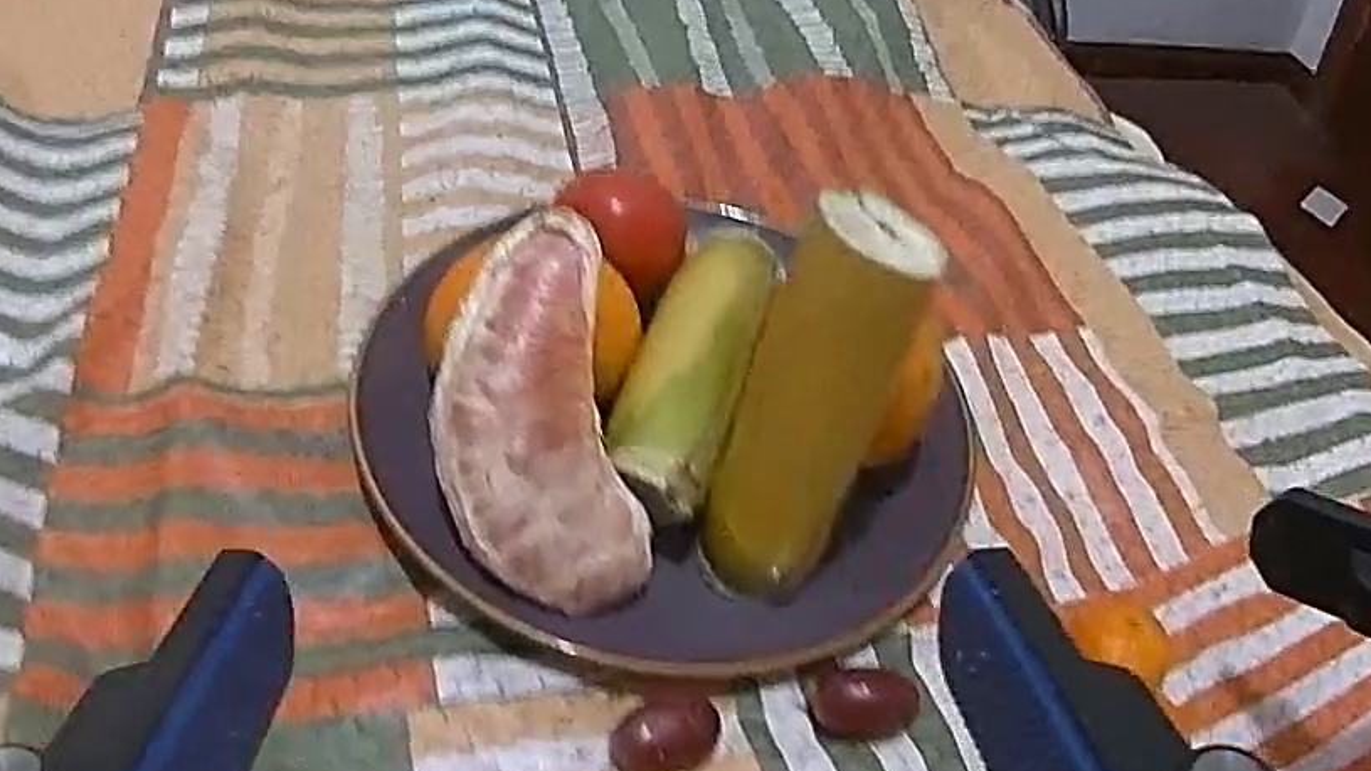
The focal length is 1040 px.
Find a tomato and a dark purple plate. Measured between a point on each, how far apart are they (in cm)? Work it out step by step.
Tomato: pixel (631, 214), depth: about 34.2 cm
Dark purple plate: pixel (902, 526), depth: about 29.7 cm
Gap across the image: about 12.5 cm
Depth gap = 34.2 - 29.7 = 4.5 cm
Straight-line distance = sqrt(gap across the image^2 + depth gap^2) = sqrt(12.5^2 + 4.5^2) = 13.3 cm
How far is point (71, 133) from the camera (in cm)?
41.3
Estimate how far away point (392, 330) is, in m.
0.326
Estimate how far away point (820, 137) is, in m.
0.459
